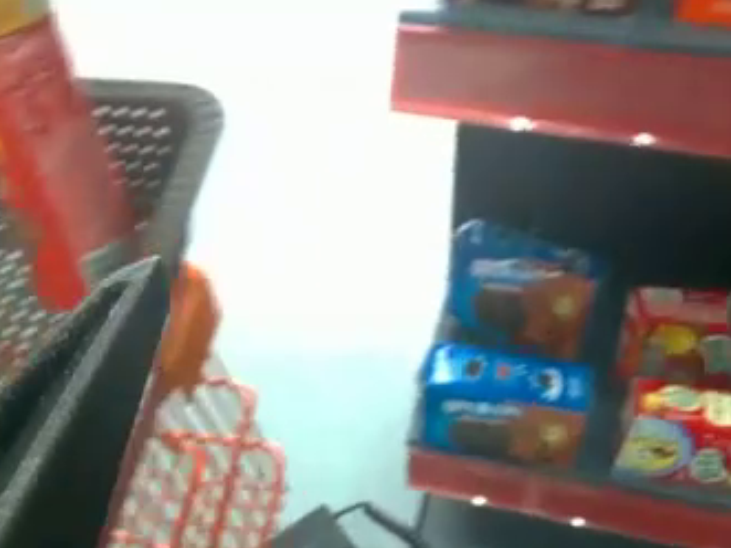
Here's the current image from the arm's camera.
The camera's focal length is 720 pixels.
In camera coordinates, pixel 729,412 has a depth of 55.4 centimeters.
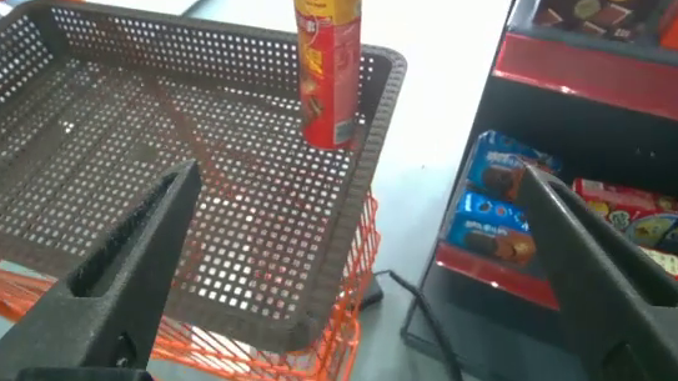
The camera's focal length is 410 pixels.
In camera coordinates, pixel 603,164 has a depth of 69.9 centimeters.
